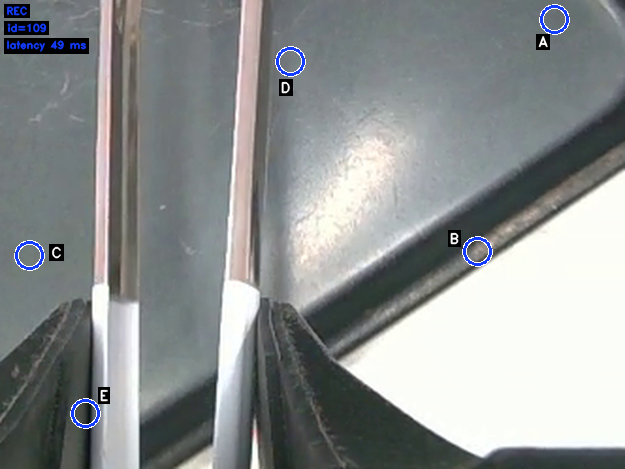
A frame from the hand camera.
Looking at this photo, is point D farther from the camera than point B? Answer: Yes.
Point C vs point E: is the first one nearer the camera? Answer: No.
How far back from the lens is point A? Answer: Looks like 0.22 meters.
